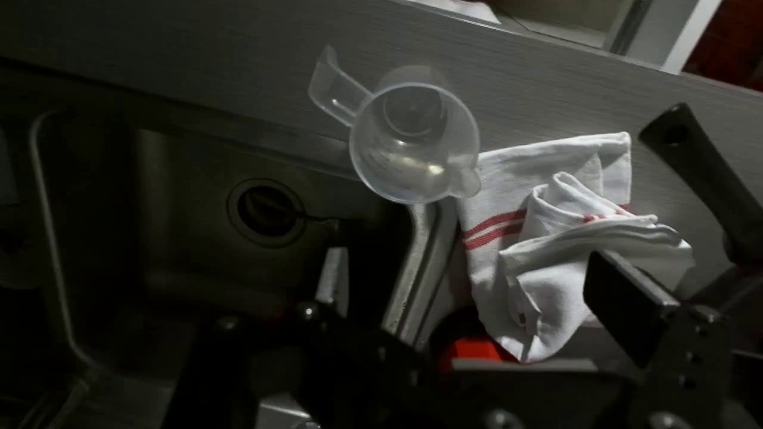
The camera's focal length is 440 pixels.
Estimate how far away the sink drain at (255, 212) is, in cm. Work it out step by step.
True span: about 11.5 cm
Endpoints: (228, 212), (303, 212)
Span in pixels = 303 - 228 = 75 px
Depth = focal length * true span / span in pixels = 440 * 11.5 / 75 = 67.5 cm
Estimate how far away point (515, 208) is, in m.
0.385
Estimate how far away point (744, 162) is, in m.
0.352
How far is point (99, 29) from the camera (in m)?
0.340
